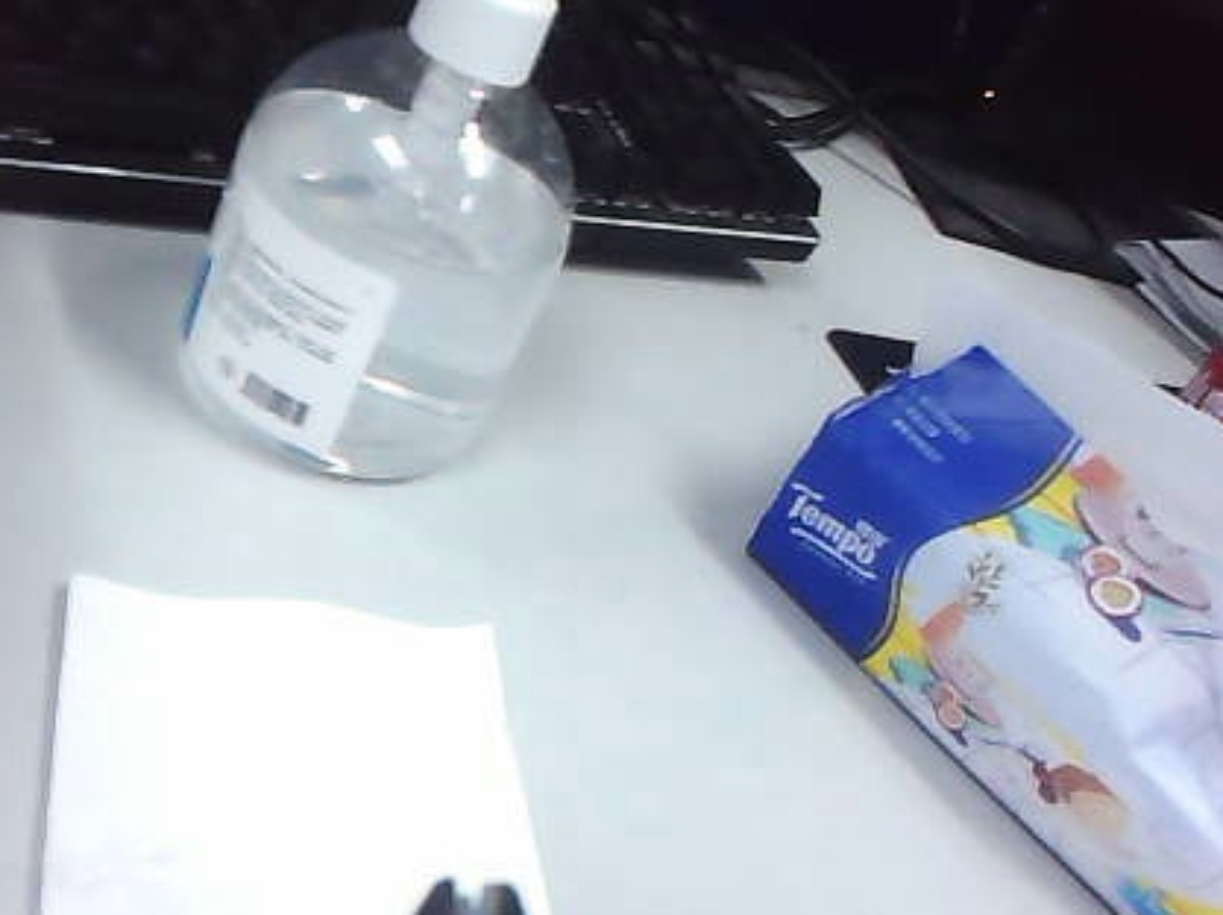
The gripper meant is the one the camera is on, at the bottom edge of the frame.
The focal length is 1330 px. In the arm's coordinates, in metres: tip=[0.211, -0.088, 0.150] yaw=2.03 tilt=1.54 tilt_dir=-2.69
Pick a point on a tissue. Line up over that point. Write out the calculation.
Tissue: at (271, 813)
Spot straight below the gripper: below the picture
Gap right in the picture ≈ -0.009 m
Gap up in the picture ≈ 0.116 m
Picture right, in the arm's axes = (cos(yaw), sin(yaw)) = (cos(2.03), sin(2.03)) = (-0.443, 0.896)
Picture up, in the arm's axes = (-sin(yaw), cos(yaw)) = (-0.896, -0.443)
Move = gap right * picture right + gap up * picture up = -0.009 * (-0.443, 0.896) + 0.116 * (-0.896, -0.443) = (-0.100, -0.059) m
Target = tip + move = (0.211, -0.088) + (-0.100, -0.059) = (0.111, -0.147) m
Length of the move = sqrt((-0.100)^2 + (-0.059)^2) = 0.116 m
Lined up before moving (within 0.02 m)? 0.116 >= 0.02, so no
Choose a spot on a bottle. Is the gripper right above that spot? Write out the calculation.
Bottle: at (376, 268)
Spot straight below the gripper: below the picture
Gap right in the picture ≈ -0.023 m
Gap up in the picture ≈ 0.210 m
Picture right, in the arm's axes = (cos(yaw), sin(yaw)) = (cos(2.03), sin(2.03)) = (-0.443, 0.896)
Picture up, in the arm's axes = (-sin(yaw), cos(yaw)) = (-0.896, -0.443)
Move = gap right * picture right + gap up * picture up = -0.023 * (-0.443, 0.896) + 0.210 * (-0.896, -0.443) = (-0.178, -0.114) m
Target = tip + move = (0.211, -0.088) + (-0.178, -0.114) = (0.033, -0.202) m
Length of the move = sqrt((-0.178)^2 + (-0.114)^2) = 0.211 m
Lined up (within 0.02 m)? 0.211 >= 0.02, so no
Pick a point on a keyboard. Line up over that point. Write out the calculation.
Keyboard: at (230, 19)
Spot straight below the gripper: below the picture
Gap right in the picture ≈ -0.094 m
Gap up in the picture ≈ 0.365 m
Picture right, in the arm's axes = (cos(yaw), sin(yaw)) = (cos(2.03), sin(2.03)) = (-0.443, 0.896)
Picture up, in the arm's axes = (-sin(yaw), cos(yaw)) = (-0.896, -0.443)
Move = gap right * picture right + gap up * picture up = -0.094 * (-0.443, 0.896) + 0.365 * (-0.896, -0.443) = (-0.285, -0.246) m
Target = tip + move = (0.211, -0.088) + (-0.285, -0.246) = (-0.074, -0.334) m
Length of the move = sqrt((-0.285)^2 + (-0.246)^2) = 0.376 m
Lined up before moving (within 0.02 m)? 0.376 >= 0.02, so no
